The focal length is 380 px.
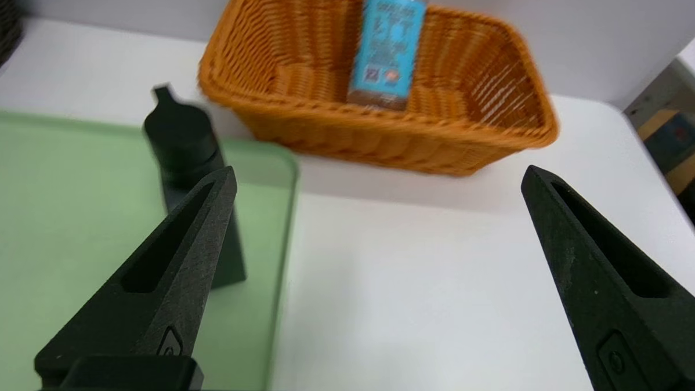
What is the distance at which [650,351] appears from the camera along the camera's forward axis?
0.214 feet

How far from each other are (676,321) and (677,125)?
180.2 cm

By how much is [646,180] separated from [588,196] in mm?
92

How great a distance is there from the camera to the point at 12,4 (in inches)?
14.87

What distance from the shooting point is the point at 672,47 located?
43.6cm

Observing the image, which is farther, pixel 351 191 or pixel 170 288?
pixel 351 191

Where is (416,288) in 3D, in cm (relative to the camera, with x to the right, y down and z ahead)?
(5.5, 7.4, 30.1)

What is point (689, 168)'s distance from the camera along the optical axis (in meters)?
1.40

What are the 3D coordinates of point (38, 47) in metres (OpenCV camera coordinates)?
(-0.335, -0.160, 0.402)

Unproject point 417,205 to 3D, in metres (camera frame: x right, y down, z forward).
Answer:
(0.066, 0.009, 0.352)

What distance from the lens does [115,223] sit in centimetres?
29.4

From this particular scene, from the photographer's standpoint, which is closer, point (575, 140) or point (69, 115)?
point (69, 115)

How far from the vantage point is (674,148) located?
1.42m

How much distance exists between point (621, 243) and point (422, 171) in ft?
0.94

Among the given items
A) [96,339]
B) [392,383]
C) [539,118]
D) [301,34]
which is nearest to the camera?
[96,339]

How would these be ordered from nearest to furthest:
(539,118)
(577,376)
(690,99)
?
(577,376) < (539,118) < (690,99)

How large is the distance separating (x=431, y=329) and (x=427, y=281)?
3.9 centimetres

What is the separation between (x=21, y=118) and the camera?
33.2cm

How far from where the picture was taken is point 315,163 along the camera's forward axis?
0.36m

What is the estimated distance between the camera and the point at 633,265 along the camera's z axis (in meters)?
0.08

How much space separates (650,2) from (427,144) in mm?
306

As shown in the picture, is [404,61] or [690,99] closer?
[404,61]

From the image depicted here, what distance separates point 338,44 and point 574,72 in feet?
0.97
